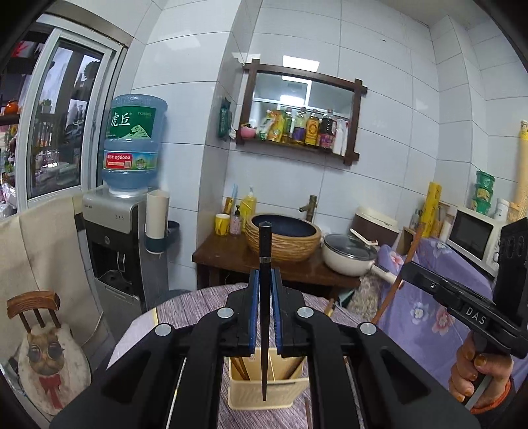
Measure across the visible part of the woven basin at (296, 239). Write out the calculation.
True span ≈ 34.8 cm
Edges: (245, 230), (318, 245)
Span in pixels = sqrt((318 - 245)^2 + (245 - 230)^2) = 75 px
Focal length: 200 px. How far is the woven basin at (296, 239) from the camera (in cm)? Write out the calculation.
Distance from the camera = focal length * true span / span in pixels = 200 * 34.8 / 75 = 92.8 cm
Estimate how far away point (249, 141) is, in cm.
113.5
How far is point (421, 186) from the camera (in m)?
1.128
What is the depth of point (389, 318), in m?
0.723
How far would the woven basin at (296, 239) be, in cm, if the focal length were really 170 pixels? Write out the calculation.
Distance from the camera = focal length * true span / span in pixels = 170 * 34.8 / 75 = 78.9 cm
